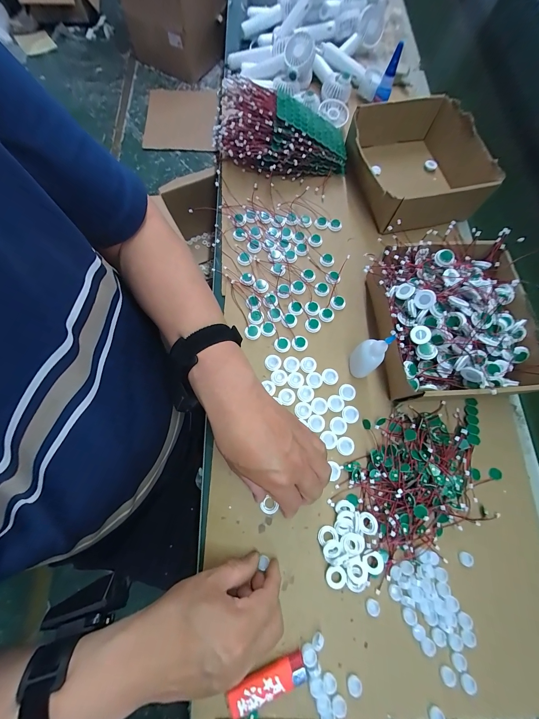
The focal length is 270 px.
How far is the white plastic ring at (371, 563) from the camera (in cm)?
30.4
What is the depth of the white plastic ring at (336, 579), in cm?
30.2
